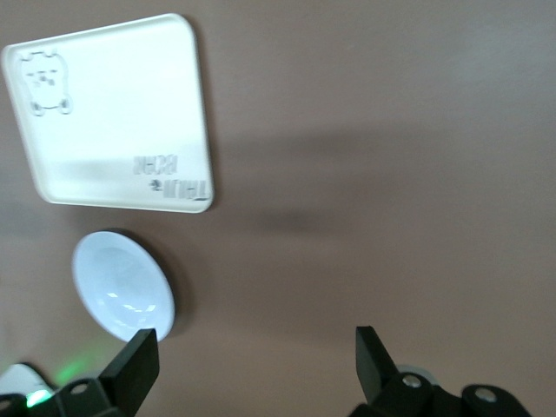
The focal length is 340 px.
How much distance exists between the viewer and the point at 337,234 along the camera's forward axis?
1.431 ft

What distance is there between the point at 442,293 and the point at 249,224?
0.870ft

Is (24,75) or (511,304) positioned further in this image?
(24,75)

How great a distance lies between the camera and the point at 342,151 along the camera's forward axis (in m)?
0.403

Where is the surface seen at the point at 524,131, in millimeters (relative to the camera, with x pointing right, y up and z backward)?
(242, 78, -330)

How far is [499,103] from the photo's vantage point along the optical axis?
0.331m

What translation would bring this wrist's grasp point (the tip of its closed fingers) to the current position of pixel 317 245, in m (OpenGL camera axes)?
(0.061, 0.012, -0.288)

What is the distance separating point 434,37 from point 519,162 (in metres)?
0.153

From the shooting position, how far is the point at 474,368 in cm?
41.9

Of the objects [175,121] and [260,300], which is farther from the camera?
[260,300]

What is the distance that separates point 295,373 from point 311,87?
0.428 metres

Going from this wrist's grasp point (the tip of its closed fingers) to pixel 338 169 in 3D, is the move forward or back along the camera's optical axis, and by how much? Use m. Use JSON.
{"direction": "forward", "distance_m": 0.248}

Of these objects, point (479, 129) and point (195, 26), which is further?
point (195, 26)

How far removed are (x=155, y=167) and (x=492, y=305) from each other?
0.487 metres

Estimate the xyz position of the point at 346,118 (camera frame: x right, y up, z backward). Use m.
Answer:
(0.077, 0.106, -0.391)

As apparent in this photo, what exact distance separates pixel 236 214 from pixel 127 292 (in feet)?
0.956

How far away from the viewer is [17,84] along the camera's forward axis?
1.856 feet

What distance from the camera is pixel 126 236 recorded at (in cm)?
58.8

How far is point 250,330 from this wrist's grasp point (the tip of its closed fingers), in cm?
40.3

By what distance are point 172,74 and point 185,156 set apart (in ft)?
0.368

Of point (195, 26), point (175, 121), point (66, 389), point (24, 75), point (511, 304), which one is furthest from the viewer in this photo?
point (24, 75)

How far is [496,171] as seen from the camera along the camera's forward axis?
0.349 meters

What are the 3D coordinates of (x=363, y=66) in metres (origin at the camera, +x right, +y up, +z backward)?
(0.092, 0.158, -0.367)

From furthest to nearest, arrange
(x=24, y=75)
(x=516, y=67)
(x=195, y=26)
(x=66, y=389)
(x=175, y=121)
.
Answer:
1. (x=24, y=75)
2. (x=175, y=121)
3. (x=195, y=26)
4. (x=516, y=67)
5. (x=66, y=389)

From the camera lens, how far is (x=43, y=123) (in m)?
0.574

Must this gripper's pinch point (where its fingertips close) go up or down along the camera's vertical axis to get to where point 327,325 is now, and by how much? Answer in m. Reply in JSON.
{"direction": "down", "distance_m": 0.106}

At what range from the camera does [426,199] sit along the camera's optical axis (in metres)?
0.383
